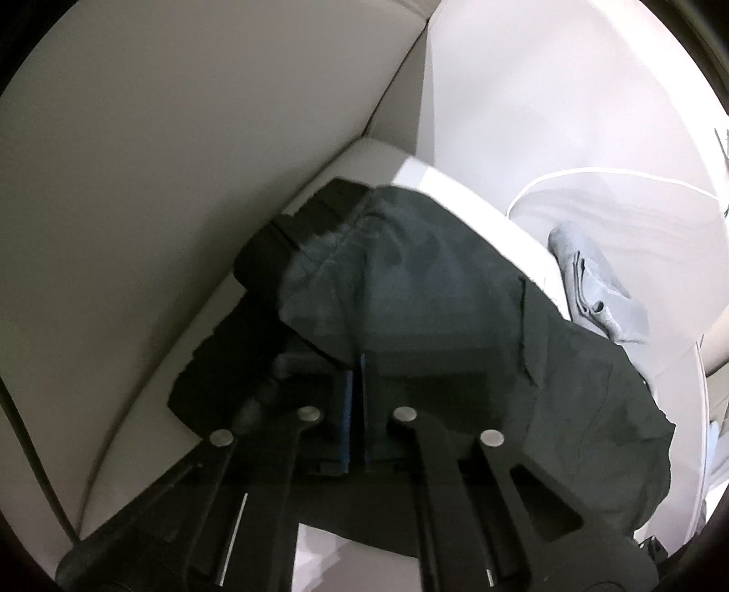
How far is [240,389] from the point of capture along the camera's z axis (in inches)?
4.76

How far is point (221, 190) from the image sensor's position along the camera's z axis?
5.55 inches

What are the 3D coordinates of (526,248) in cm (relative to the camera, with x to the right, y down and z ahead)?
(24.9, -6.7, 36.5)

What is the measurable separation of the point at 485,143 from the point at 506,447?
36.0 cm

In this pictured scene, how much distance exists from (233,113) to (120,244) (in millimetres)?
81

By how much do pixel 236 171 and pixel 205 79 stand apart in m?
0.072

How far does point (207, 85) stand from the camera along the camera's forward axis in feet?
0.258

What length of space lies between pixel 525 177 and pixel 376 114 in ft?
0.717

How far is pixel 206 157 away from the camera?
0.111 m

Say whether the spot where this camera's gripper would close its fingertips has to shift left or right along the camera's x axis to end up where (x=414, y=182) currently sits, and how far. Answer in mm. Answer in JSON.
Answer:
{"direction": "right", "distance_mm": 72}

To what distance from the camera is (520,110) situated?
254mm

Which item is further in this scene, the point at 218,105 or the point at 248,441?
the point at 218,105

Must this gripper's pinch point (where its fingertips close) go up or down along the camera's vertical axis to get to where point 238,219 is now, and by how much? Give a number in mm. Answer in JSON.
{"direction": "up", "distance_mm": 88}

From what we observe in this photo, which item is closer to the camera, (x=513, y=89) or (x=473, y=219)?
(x=513, y=89)

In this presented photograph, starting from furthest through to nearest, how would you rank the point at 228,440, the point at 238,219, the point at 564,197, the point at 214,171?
1. the point at 564,197
2. the point at 238,219
3. the point at 214,171
4. the point at 228,440

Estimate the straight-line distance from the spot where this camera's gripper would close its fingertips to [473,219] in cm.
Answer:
31.2

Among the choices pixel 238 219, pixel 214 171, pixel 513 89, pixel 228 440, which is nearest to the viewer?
pixel 228 440

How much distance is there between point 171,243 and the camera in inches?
4.84

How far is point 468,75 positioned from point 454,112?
0.056 meters

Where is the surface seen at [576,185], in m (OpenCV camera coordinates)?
(0.303, -0.152, 0.286)

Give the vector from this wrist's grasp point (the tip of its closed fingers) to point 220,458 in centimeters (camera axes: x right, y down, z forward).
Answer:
(-3.5, 0.6, -7.6)

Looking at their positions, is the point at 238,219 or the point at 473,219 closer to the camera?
the point at 238,219

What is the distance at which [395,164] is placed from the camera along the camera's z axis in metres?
0.345

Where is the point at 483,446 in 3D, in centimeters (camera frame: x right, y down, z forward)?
(3.3, 4.1, 6.1)

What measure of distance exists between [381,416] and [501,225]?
38.5 centimetres

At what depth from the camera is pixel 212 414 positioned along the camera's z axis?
0.372 ft

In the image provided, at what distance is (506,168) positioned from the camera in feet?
1.031
